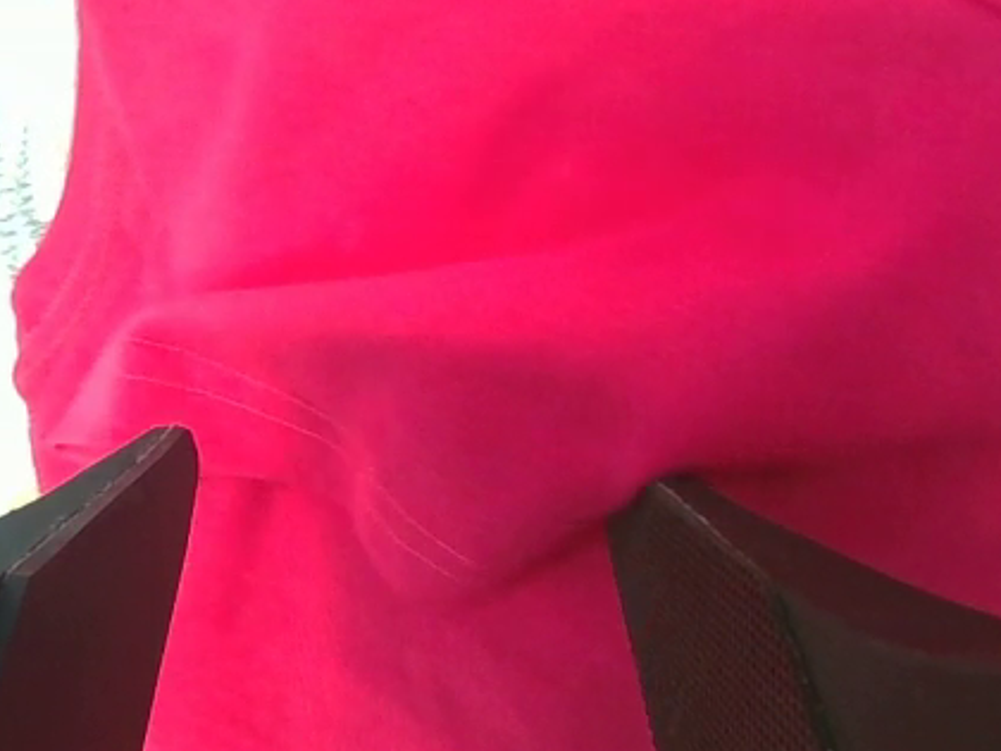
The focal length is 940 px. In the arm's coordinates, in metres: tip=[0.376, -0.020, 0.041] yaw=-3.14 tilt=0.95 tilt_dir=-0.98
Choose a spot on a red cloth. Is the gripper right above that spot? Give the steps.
Red cloth: at (573, 132)
Where the gripper would land: (417, 446)
Error right in the image ≈ 0.021 m
Error up in the image ≈ 0.051 m
Image right, in the arm's axes = (cos(yaw), sin(yaw)) = (cos(-3.14), sin(-3.14)) = (-1.000, -0.002)
Image up, in the arm's axes = (-sin(yaw), cos(yaw)) = (0.002, -1.000)
Move = error right × image right + error up × image up = 0.021 × (-1.000, -0.002) + 0.051 × (0.002, -1.000) = (-0.021, -0.051) m
Goal = tip + move = (0.376, -0.020) + (-0.021, -0.051) = (0.355, -0.071) m
Length of the move = √((-0.021)² + (-0.051)²) = 0.055 m
Lined up (within 0.02 m)? 0.055 ≥ 0.02, so no
